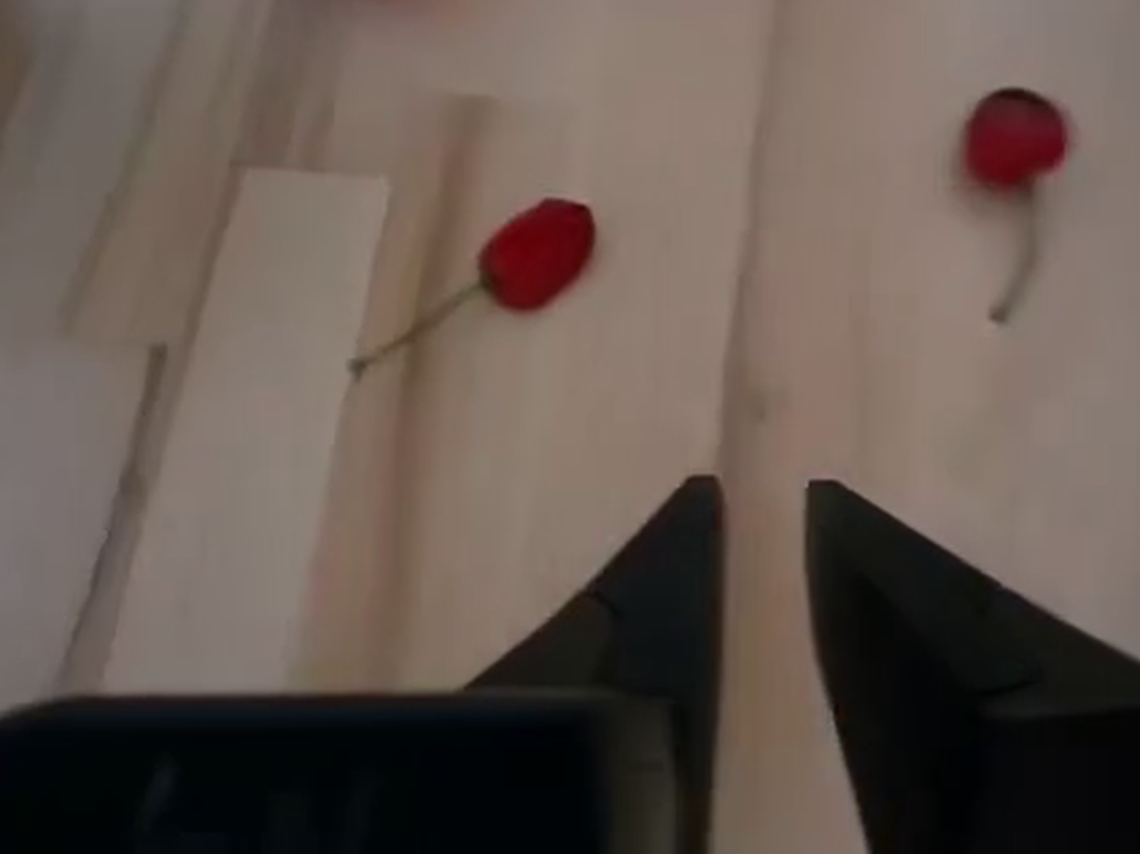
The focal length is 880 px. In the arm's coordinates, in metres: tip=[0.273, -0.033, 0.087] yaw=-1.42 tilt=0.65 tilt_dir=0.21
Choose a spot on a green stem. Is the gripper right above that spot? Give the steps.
Green stem: pixel (448, 305)
Where the gripper would land: (751, 582)
Error right in the picture ≈ -0.076 m
Error up in the picture ≈ 0.068 m
Picture right, in the arm's axes = (cos(yaw), sin(yaw)) = (cos(-1.42), sin(-1.42)) = (0.150, -0.989)
Picture up, in the arm's axes = (-sin(yaw), cos(yaw)) = (0.989, 0.150)
Move = error right × picture right + error up × picture up = -0.076 × (0.150, -0.989) + 0.068 × (0.989, 0.150) = (0.056, 0.085) m
New position = tip + move = (0.273, -0.033) + (0.056, 0.085) = (0.329, 0.052) m
Distance to move = √(0.056² + 0.085²) = 0.102 m
Lined up (within 0.02 m)? 0.102 ≥ 0.02, so no
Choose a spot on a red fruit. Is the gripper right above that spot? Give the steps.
Red fruit: pixel (1017, 127)
Where the gripper would land: (751, 582)
Error right in the picture ≈ 0.063 m
Error up in the picture ≈ 0.101 m
Picture right, in the arm's axes = (cos(yaw), sin(yaw)) = (cos(-1.42), sin(-1.42)) = (0.150, -0.989)
Picture up, in the arm's axes = (-sin(yaw), cos(yaw)) = (0.989, 0.150)
Move = error right × picture right + error up × picture up = 0.063 × (0.150, -0.989) + 0.101 × (0.989, 0.150) = (0.109, -0.047) m
New position = tip + move = (0.273, -0.033) + (0.109, -0.047) = (0.382, -0.080) m
Distance to move = √(0.109² + (-0.047)²) = 0.119 m
Lined up (within 0.02 m)? 0.119 ≥ 0.02, so no
